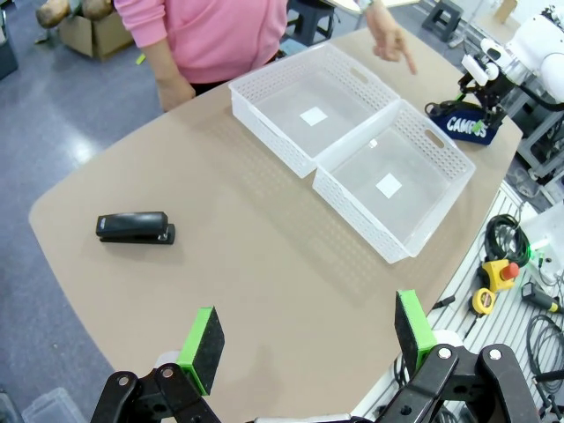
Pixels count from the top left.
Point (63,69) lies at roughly 175.3 centimetres from the camera.
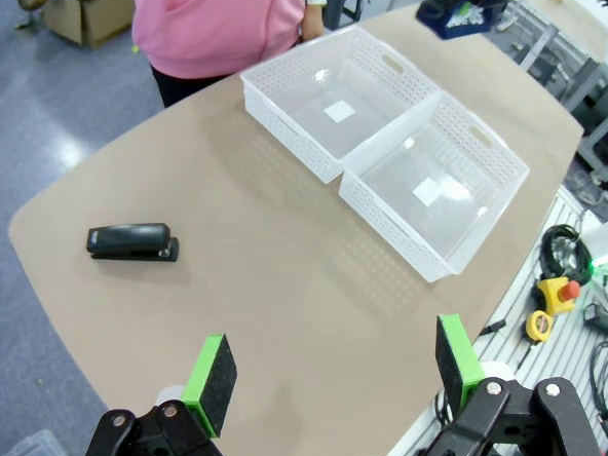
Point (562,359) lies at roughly 64.9 centimetres from the camera.
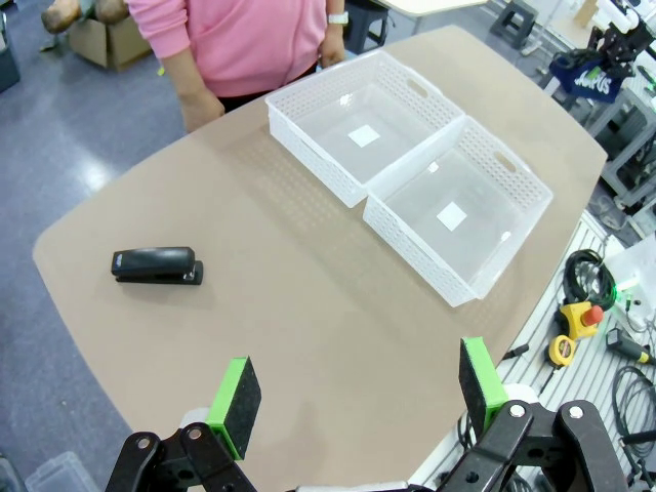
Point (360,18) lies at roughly 187.5 centimetres from the camera.
